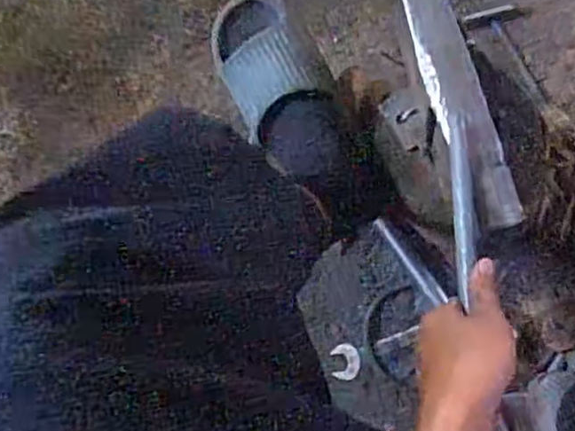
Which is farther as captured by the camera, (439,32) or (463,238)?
(439,32)

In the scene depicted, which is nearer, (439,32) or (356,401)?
(439,32)

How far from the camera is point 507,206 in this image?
1.650 feet

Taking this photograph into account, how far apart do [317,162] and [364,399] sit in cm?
32.6

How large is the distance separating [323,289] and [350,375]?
4.64 inches

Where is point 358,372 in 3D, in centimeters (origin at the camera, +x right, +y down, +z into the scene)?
(9.6, 20.7, 85.2)

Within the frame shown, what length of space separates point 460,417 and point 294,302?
1.674 feet

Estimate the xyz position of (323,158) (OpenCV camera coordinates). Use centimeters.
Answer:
(4.3, -6.3, 72.7)

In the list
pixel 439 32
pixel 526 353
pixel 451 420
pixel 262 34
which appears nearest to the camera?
pixel 451 420

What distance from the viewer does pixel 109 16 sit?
1032 mm

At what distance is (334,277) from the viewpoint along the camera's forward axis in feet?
2.86

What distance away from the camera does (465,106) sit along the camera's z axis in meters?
0.53

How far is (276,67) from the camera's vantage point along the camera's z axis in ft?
2.31

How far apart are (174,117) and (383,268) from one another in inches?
14.36

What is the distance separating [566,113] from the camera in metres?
0.84

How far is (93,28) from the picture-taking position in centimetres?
103.3

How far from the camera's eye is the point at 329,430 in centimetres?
83.1

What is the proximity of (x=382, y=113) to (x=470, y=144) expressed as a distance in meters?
0.22

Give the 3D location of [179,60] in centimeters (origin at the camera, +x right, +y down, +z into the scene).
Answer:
(-14.8, -22.5, 99.5)

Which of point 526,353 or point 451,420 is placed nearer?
point 451,420

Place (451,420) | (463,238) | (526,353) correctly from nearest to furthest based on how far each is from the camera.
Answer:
1. (451,420)
2. (463,238)
3. (526,353)

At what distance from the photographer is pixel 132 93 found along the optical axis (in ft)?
3.27

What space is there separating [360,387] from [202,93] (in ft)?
1.53
